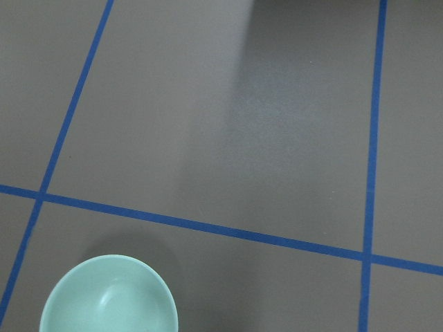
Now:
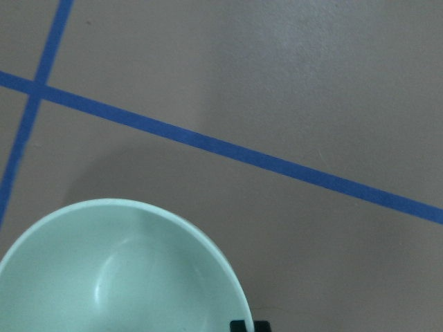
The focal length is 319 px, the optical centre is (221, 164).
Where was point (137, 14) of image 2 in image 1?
[95, 149]
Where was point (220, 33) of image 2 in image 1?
[140, 154]
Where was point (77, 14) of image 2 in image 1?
[62, 152]
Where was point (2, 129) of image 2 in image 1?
[20, 220]
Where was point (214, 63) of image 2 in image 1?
[137, 170]
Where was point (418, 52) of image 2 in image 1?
[246, 151]
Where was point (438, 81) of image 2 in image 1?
[259, 165]
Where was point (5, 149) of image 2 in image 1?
[21, 231]
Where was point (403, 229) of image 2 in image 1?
[250, 251]
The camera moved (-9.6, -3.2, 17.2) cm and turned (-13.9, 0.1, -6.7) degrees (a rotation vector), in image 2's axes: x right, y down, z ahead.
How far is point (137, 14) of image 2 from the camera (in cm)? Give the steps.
Same point in image 1: (95, 149)
Lens distortion: small
With the camera's turn undone = (95, 149) rotated by (13.9, -0.1, 6.7) degrees = (96, 53)
Shift in x = 96 − 137 = -41 px
Pixels from centre = 96 − 221 = -125 px
Depth = (focal length × move right − pixels from centre × move ahead) ÷ shift = (319 × (-9.6) − (-125) × 17.2) ÷ (-41) = (-3062.4 − (-2150)) ÷ (-41) = -912.4 ÷ (-41) = 22.3 cm
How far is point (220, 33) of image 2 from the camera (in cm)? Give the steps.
Same point in image 1: (140, 154)
Lens distortion: small
With the camera's turn undone = (140, 154) rotated by (13.9, -0.1, 6.7) degrees = (142, 64)
Shift in x = 142 − 220 = -78 px
Pixels from centre = 142 − 221 = -79 px
Depth = (focal length × move right − pixels from centre × move ahead) ÷ shift = (319 × (-9.6) − (-79) × 17.2) ÷ (-78) = (-3062.4 − (-1358.8)) ÷ (-78) = -1703.6 ÷ (-78) = 21.8 cm
